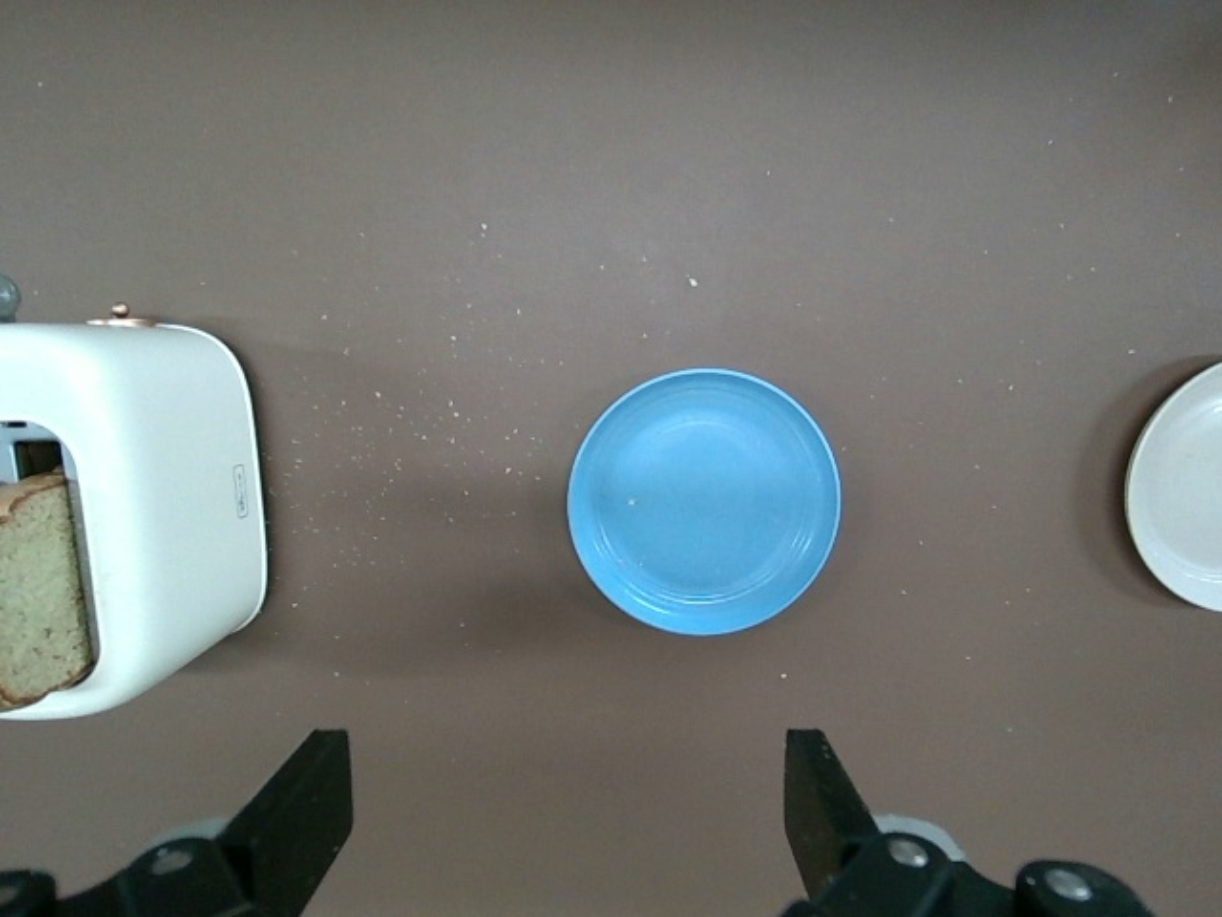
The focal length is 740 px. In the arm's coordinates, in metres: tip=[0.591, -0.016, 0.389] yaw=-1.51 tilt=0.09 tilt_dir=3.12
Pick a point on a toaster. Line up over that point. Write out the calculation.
Toaster: at (121, 400)
Spot straight below the gripper: (607, 456)
Offset right in the image: about -0.262 m
Offset up in the image: about 0.060 m
Image right, in the arm's axes = (cos(yaw), sin(yaw)) = (cos(-1.51), sin(-1.51)) = (0.061, -0.998)
Image up, in the arm's axes = (-sin(yaw), cos(yaw)) = (0.998, 0.061)
Move = offset right * image right + offset up * image up = -0.262 * (0.061, -0.998) + 0.060 * (0.998, 0.061) = (0.044, 0.265) m
Target = tip + move = (0.591, -0.016) + (0.044, 0.265) = (0.635, 0.249) m
Distance to move = sqrt(0.044^2 + 0.265^2) = 0.269 m
Lined up to begin with (within 0.02 m)? 0.269 >= 0.02, so no
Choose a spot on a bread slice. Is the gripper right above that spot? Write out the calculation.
Bread slice: at (44, 625)
Spot straight below the gripper: (607, 456)
Offset right in the image: about -0.288 m
Offset up in the image: about -0.053 m
Image right, in the arm's axes = (cos(yaw), sin(yaw)) = (cos(-1.51), sin(-1.51)) = (0.061, -0.998)
Image up, in the arm's axes = (-sin(yaw), cos(yaw)) = (0.998, 0.061)
Move = offset right * image right + offset up * image up = -0.288 * (0.061, -0.998) + (-0.053) * (0.998, 0.061) = (-0.070, 0.284) m
Target = tip + move = (0.591, -0.016) + (-0.070, 0.284) = (0.521, 0.268) m
Distance to move = sqrt((-0.070)^2 + 0.284^2) = 0.292 m
Lined up (within 0.02 m)? 0.292 >= 0.02, so no
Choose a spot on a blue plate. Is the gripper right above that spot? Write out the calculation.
Blue plate: at (707, 482)
Spot straight below the gripper: (607, 456)
Offset right in the image: about 0.074 m
Offset up in the image: about -0.023 m
Image right, in the arm's axes = (cos(yaw), sin(yaw)) = (cos(-1.51), sin(-1.51)) = (0.061, -0.998)
Image up, in the arm's axes = (-sin(yaw), cos(yaw)) = (0.998, 0.061)
Move = offset right * image right + offset up * image up = 0.074 * (0.061, -0.998) + (-0.023) * (0.998, 0.061) = (-0.018, -0.075) m
Target = tip + move = (0.591, -0.016) + (-0.018, -0.075) = (0.573, -0.091) m
Distance to move = sqrt((-0.018)^2 + (-0.075)^2) = 0.077 m
Lined up (within 0.02 m)? 0.077 >= 0.02, so no
